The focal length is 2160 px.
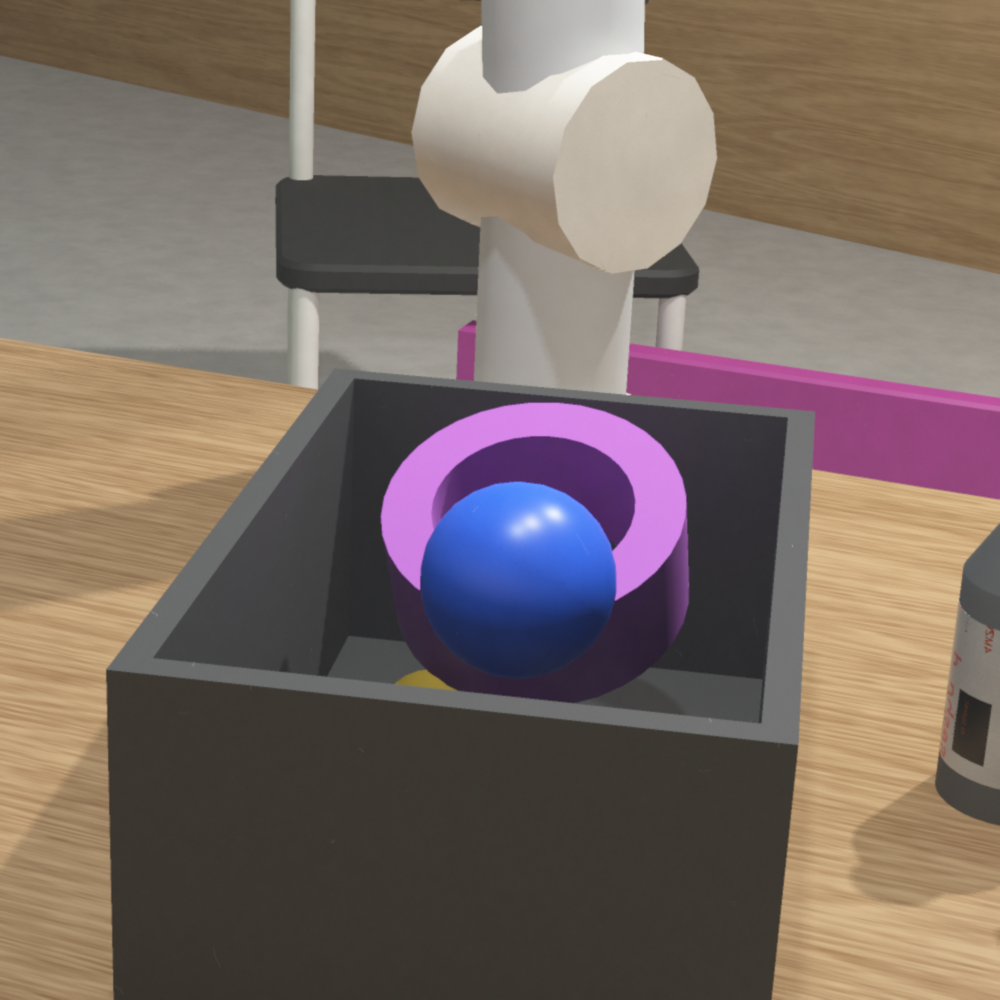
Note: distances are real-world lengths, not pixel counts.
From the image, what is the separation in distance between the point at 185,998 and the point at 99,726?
0.686ft

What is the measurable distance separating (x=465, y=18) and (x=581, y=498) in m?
4.08

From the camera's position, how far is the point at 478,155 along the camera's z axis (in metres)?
1.04

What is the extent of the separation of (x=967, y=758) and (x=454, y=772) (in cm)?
26.7

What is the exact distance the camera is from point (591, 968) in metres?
0.64

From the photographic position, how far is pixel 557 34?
1.01 m

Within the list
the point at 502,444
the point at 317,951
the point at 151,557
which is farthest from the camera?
the point at 151,557

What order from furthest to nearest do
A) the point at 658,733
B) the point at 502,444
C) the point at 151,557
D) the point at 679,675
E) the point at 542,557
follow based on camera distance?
the point at 151,557
the point at 679,675
the point at 502,444
the point at 542,557
the point at 658,733

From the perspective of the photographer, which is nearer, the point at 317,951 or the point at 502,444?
the point at 317,951

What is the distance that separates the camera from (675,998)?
0.64 m

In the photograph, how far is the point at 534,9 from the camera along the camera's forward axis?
100.8cm

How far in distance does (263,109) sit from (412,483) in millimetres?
4565

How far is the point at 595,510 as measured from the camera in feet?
2.78

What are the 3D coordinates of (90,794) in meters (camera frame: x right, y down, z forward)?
(-0.152, 0.109, 0.801)

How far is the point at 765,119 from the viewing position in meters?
4.35

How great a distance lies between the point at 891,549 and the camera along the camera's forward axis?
106.6 cm

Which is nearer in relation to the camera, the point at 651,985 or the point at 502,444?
the point at 651,985

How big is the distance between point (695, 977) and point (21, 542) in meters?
0.50

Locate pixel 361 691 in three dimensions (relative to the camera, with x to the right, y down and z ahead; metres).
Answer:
(-0.040, 0.055, 0.621)

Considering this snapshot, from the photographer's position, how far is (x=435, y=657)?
2.625 feet

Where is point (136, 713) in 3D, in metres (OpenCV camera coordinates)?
(-0.106, 0.062, 0.630)

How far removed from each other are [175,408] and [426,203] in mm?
1269

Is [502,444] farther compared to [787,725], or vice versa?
[502,444]
